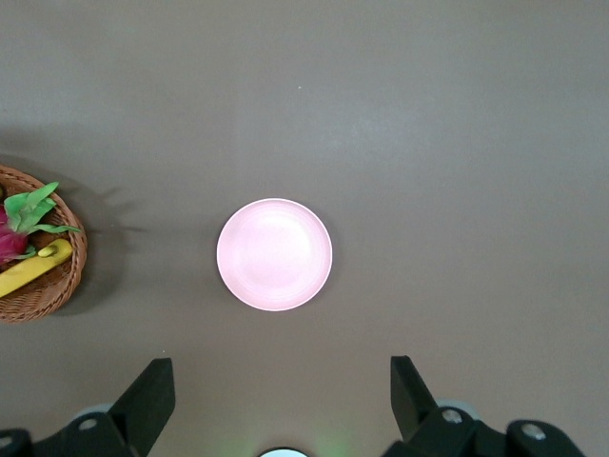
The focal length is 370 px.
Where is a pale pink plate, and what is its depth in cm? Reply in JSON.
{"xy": [274, 253], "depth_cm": 64.8}
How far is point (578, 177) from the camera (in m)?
0.66
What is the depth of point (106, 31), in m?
0.59
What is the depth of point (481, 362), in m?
0.70
